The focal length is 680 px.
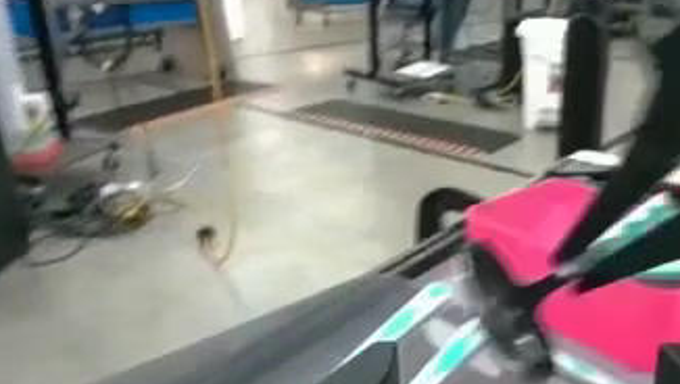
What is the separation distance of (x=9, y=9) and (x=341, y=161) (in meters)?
1.642

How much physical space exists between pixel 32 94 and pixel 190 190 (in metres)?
0.951

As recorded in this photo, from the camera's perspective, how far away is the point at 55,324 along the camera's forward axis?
220.9 centimetres

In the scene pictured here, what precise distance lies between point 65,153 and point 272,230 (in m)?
1.119

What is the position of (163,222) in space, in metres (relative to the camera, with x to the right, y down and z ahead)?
(-0.693, 0.130, 2.915)

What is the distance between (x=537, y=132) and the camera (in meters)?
3.867

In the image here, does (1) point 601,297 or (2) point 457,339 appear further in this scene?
(1) point 601,297

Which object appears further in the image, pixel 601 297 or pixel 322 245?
pixel 322 245

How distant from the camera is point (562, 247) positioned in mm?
210

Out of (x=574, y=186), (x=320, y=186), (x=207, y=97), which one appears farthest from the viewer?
(x=207, y=97)

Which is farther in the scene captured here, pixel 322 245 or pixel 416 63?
pixel 416 63

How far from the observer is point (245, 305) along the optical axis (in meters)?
2.254

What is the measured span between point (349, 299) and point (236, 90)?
476.2 centimetres

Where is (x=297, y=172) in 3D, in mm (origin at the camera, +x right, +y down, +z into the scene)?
(-192, -92, 3441)

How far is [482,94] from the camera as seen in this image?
466.6 cm

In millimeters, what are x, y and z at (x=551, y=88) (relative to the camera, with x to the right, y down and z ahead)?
(1181, -581, 3687)

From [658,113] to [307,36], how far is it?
234.86 inches

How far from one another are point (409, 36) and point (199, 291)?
344.1 centimetres

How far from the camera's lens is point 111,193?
3.090m

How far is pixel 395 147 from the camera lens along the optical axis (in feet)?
12.284

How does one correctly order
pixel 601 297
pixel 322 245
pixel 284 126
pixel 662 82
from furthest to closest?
pixel 284 126 > pixel 322 245 > pixel 601 297 > pixel 662 82

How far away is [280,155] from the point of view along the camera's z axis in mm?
3691

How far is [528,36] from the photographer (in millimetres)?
3642
